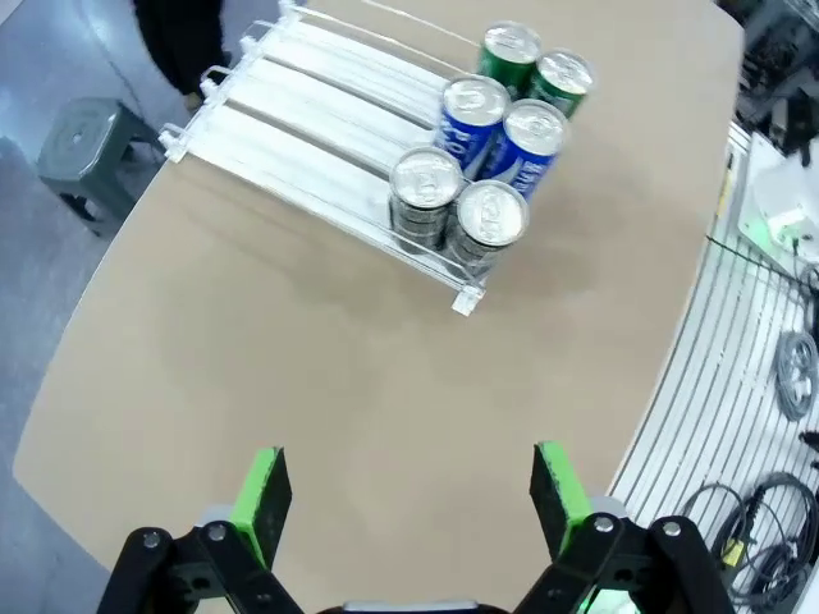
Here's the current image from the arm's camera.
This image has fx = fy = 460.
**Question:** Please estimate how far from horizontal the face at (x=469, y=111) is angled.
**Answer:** Approx. 4 deg

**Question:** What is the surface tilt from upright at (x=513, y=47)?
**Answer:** Approx. 87 deg

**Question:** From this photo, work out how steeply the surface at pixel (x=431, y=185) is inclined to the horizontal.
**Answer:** Approx. 5 deg

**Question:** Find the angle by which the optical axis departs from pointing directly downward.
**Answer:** Approx. 11 deg

